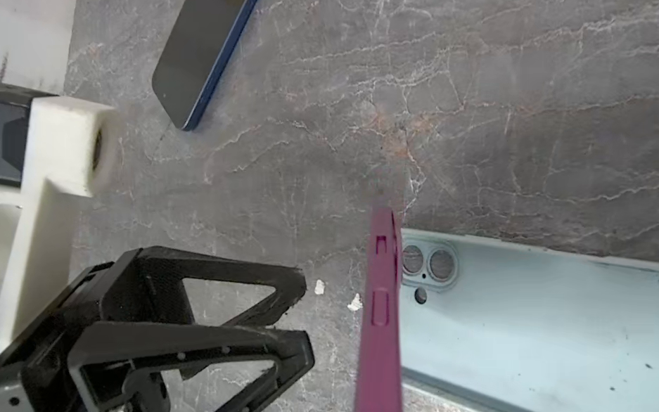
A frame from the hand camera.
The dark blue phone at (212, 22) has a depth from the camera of 37.8 centimeters.
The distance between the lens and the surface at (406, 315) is 24.6 centimeters.
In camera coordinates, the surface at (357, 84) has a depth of 28.2 centimeters.
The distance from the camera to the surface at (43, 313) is 19.6 centimeters.
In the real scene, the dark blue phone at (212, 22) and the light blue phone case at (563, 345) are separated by 32.2 centimeters, point to point.
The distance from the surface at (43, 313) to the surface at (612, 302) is 22.3 centimeters.
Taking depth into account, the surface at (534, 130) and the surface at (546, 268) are 5.8 centimeters apart.
